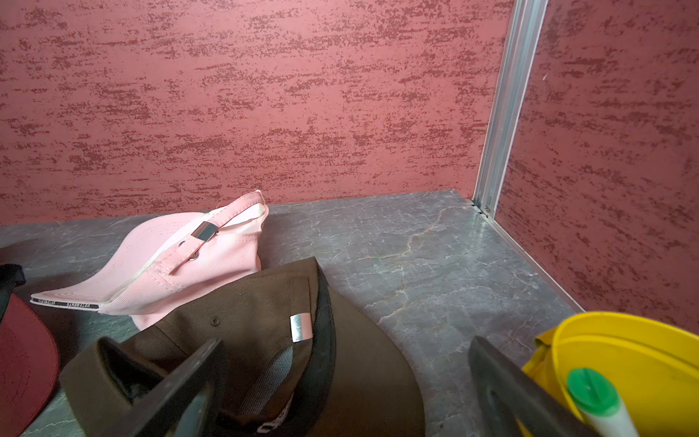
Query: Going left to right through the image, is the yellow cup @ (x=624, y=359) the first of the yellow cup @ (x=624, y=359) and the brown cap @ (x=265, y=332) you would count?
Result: no
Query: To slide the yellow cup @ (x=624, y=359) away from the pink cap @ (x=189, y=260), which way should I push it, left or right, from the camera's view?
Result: right
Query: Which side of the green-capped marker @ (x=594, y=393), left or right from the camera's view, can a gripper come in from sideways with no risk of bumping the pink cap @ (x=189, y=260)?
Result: right
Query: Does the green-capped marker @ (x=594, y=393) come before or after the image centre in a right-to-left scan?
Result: before
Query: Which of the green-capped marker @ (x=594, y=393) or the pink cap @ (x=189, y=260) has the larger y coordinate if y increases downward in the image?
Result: the green-capped marker
